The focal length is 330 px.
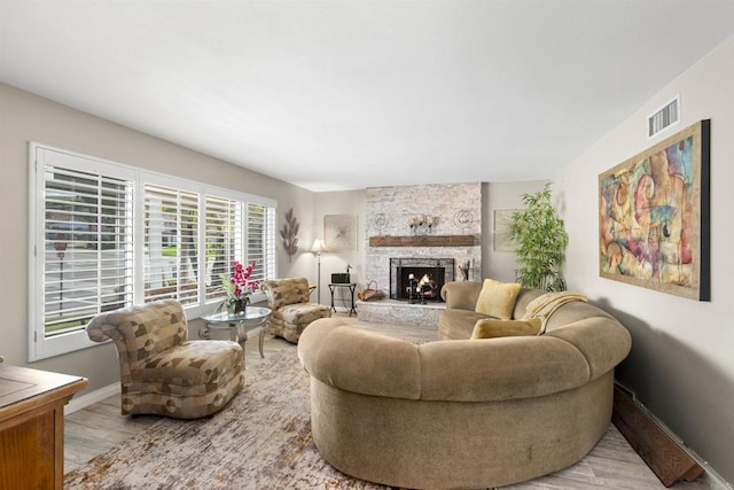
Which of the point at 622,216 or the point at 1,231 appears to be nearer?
the point at 1,231

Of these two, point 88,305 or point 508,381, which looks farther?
point 88,305

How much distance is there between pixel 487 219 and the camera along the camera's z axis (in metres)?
6.06

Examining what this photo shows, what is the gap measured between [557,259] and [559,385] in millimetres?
3517

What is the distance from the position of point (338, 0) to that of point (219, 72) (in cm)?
106

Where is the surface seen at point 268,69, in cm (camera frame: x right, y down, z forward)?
(-63, -112, 214)

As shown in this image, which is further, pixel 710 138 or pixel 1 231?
pixel 1 231

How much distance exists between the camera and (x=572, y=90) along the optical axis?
2449 millimetres

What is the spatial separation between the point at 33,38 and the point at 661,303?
4325 mm

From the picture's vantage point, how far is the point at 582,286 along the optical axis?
4062 millimetres

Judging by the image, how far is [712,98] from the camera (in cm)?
196

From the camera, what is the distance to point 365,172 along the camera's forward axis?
17.1ft

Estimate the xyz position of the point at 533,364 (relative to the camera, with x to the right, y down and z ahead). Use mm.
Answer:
(872, 623, 1748)

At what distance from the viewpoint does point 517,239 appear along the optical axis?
5367 mm

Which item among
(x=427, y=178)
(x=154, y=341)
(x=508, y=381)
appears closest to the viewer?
(x=508, y=381)

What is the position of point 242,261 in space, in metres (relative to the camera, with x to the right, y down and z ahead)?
(-1.81, 0.23, 4.88)

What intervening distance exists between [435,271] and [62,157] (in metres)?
5.28

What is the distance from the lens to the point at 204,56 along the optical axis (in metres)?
2.00

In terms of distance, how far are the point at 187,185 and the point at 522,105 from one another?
3.59 meters

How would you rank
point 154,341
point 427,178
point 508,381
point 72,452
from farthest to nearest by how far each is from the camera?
point 427,178, point 154,341, point 72,452, point 508,381

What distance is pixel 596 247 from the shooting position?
3594mm

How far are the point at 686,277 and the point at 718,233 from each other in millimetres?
340

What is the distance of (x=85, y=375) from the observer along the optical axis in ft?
9.48
